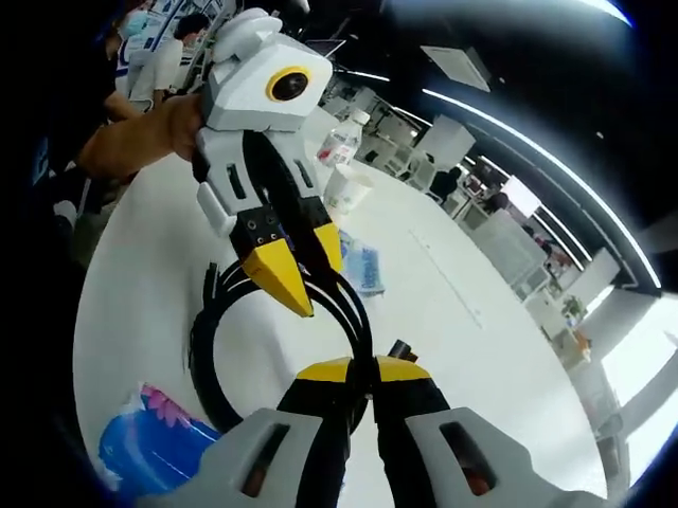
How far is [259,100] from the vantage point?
94 millimetres

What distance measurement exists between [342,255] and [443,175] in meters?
3.169

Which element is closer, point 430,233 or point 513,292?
point 430,233

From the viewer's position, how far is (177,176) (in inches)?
8.82

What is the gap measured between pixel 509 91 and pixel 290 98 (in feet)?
12.877

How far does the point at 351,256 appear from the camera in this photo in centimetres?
30.3

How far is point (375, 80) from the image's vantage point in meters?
4.224

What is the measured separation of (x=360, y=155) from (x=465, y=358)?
16.300 feet

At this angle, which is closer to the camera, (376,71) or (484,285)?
(484,285)

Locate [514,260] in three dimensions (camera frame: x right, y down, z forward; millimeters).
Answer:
(907, 17, 1120)

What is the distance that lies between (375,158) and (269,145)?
488.5cm

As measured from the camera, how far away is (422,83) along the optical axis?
12.652 feet

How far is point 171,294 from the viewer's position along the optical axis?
5.29 inches

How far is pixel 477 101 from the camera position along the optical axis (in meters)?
3.142

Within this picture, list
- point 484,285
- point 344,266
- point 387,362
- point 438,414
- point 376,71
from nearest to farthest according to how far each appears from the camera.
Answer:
point 438,414 < point 387,362 < point 344,266 < point 484,285 < point 376,71

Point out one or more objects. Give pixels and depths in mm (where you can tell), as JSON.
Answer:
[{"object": "table", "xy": [467, 318], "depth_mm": 391}, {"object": "cable", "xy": [207, 340]}, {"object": "bottle", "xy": [339, 143], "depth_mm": 342}, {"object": "blue tissue pack", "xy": [148, 439]}, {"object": "flat blue packet", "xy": [366, 266], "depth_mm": 298}, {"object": "paper cup", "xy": [350, 191], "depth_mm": 320}]

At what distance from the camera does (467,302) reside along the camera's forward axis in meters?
0.443

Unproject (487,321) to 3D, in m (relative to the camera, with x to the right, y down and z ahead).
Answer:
(0.283, 0.142, 0.435)
